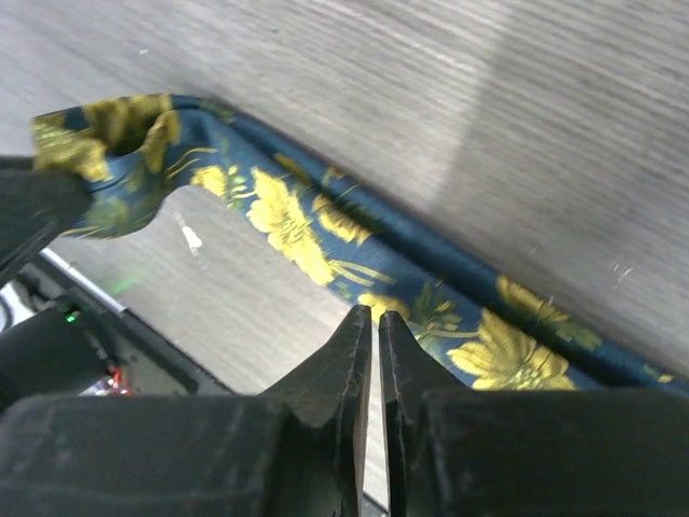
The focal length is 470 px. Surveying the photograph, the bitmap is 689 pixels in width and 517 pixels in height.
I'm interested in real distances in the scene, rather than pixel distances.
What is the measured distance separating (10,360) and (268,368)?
0.557 feet

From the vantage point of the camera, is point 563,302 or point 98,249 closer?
point 563,302

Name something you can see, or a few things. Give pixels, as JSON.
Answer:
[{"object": "tie", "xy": [299, 221]}]

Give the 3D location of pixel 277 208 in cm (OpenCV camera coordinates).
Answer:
(-2.3, -1.8, 16.9)

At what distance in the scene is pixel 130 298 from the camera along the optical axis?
305mm

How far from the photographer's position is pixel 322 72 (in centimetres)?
14.3

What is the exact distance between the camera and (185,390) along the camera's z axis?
30.5 cm

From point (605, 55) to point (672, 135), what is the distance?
2.3cm

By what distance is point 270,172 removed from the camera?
0.536ft

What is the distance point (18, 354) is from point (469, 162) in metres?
0.303

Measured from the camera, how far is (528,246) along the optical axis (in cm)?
13.0

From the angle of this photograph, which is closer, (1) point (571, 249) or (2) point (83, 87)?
(1) point (571, 249)

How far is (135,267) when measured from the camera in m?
0.279

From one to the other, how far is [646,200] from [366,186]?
0.266 ft

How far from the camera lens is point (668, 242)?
107mm

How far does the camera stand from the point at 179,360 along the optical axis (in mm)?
303

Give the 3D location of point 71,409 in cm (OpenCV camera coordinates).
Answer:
(-2.0, 1.1, 3.5)

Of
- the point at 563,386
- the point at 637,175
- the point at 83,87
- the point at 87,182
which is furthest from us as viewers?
the point at 83,87
